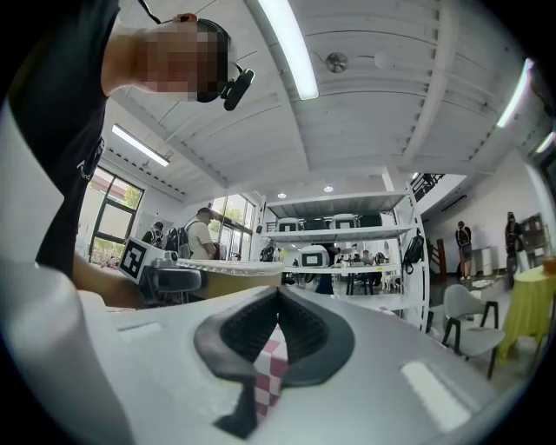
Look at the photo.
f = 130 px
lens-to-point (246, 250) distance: 6.9 meters.
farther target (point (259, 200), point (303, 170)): Point (259, 200).
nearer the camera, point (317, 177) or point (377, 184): Point (317, 177).
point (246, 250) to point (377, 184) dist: 6.9 meters.
